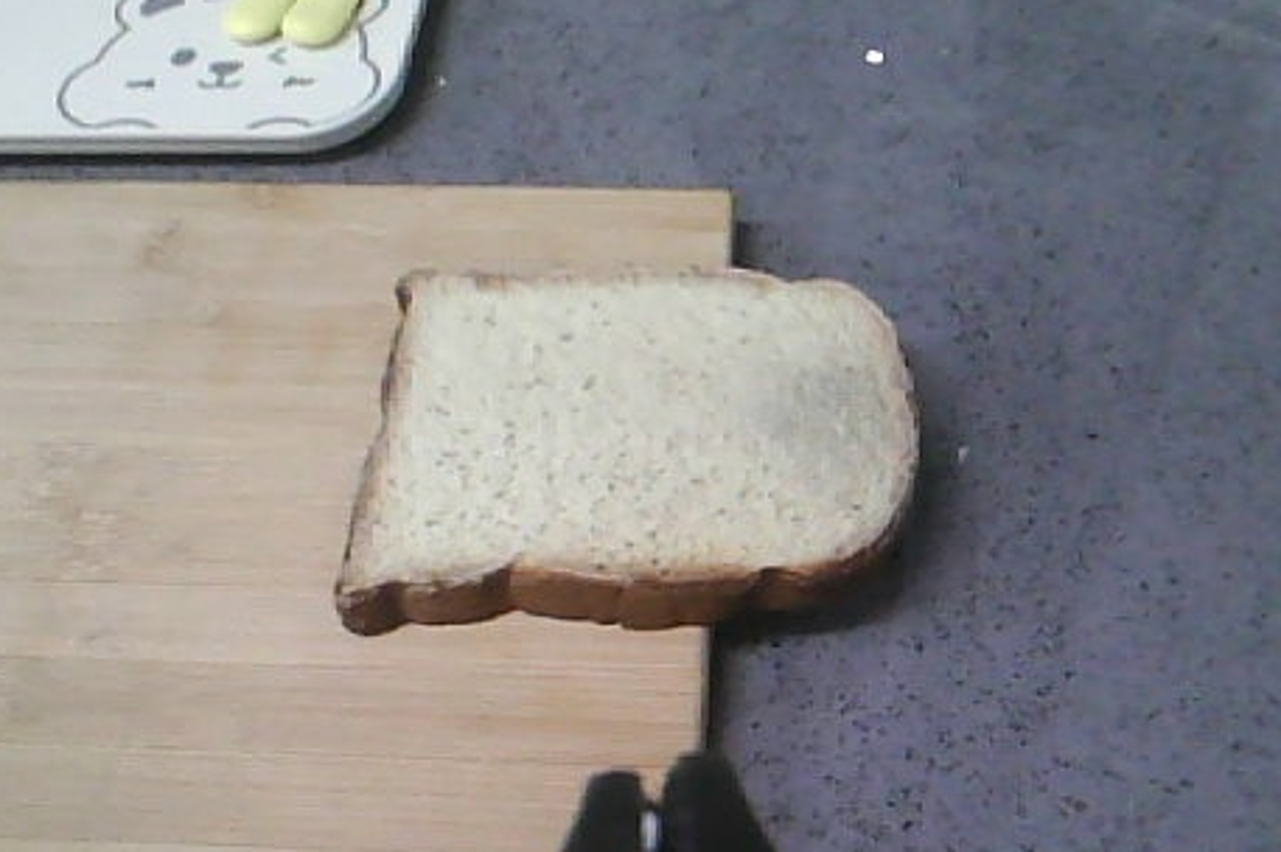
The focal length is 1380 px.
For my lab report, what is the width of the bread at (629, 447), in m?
0.136 meters.
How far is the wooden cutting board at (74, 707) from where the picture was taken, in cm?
32.5 centimeters.
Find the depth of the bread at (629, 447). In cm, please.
34.3 centimeters.
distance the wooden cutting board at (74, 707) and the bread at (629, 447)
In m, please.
0.145 meters.
